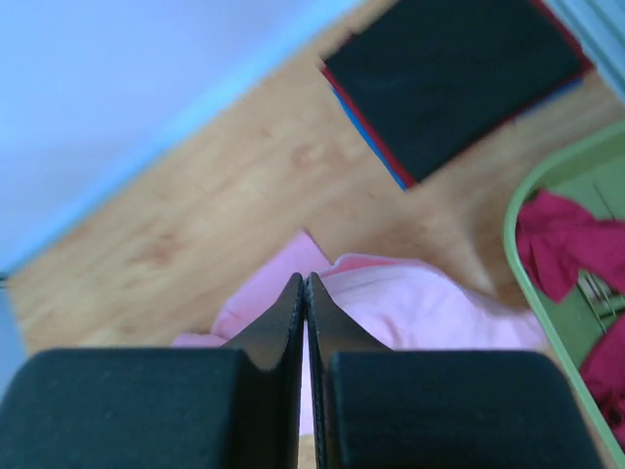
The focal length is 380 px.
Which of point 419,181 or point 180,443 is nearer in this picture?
point 180,443

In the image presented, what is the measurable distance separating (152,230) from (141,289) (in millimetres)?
111

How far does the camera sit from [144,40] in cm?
48.2

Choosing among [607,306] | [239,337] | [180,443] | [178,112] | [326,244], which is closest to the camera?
[180,443]

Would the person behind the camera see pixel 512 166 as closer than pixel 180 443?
No

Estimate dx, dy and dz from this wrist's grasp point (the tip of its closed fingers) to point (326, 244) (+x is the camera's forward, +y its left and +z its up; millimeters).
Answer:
(404, -28, 3)

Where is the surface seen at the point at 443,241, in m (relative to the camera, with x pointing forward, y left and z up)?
(0.493, -0.177, -0.012)

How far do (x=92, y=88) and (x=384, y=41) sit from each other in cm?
39.6

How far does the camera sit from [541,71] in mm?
418

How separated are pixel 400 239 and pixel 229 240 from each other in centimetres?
27.5

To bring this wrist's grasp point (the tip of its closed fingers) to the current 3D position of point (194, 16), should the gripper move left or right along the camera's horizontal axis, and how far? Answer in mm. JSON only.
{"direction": "left", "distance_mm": 145}

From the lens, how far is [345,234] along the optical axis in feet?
1.783

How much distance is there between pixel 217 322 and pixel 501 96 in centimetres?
51.6

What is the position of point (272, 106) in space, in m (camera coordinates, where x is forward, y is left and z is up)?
(0.597, 0.056, 0.200)

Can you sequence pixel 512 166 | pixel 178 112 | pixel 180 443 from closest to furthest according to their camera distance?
1. pixel 180 443
2. pixel 512 166
3. pixel 178 112

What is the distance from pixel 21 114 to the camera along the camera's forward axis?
0.496 metres

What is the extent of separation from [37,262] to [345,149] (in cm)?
70.4

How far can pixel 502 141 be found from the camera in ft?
1.546

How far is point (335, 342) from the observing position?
8.3cm

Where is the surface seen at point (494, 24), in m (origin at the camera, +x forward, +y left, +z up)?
(0.436, -0.218, 0.243)

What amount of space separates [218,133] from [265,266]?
23.9 centimetres

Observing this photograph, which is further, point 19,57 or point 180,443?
point 19,57

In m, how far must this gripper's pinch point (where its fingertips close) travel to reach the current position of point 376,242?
0.389

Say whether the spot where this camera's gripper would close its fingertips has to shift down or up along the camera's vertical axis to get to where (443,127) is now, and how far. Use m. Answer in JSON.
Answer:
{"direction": "up", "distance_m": 0.148}

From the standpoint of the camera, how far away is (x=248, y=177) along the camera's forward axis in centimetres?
60.8

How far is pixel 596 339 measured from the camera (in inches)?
16.20

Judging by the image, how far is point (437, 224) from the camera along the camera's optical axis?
49.7cm
